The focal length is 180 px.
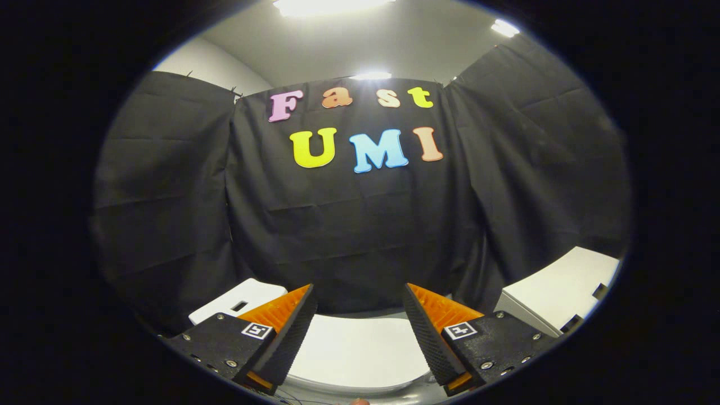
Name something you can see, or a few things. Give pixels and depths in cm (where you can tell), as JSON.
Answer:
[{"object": "smooth white plastic toilet lid", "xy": [357, 351]}, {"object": "white cabinet", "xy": [562, 292]}, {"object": "white plastic stool", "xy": [239, 304], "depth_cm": 38.8}]

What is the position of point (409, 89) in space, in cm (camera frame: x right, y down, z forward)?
(38.6, -121.1, 124.5)

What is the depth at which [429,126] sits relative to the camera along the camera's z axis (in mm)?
1208

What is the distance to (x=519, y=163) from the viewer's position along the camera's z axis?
2.397 feet

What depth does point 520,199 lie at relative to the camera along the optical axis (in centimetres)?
74.3

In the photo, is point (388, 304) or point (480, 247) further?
point (388, 304)

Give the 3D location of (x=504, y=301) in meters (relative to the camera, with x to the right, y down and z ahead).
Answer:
(0.376, 0.285, 0.327)

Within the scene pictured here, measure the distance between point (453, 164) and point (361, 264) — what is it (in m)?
1.020

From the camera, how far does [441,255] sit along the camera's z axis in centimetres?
121.4

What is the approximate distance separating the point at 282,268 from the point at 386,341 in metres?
0.907

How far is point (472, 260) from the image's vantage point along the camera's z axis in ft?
3.541

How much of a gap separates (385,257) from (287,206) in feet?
2.429

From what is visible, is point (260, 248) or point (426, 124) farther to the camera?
point (426, 124)

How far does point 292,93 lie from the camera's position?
45.91 inches

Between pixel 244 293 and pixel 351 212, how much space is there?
32.55 inches

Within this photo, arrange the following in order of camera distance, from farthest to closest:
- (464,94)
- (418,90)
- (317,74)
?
(317,74)
(418,90)
(464,94)

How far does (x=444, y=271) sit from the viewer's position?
1222 millimetres

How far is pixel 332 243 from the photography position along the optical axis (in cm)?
113.4
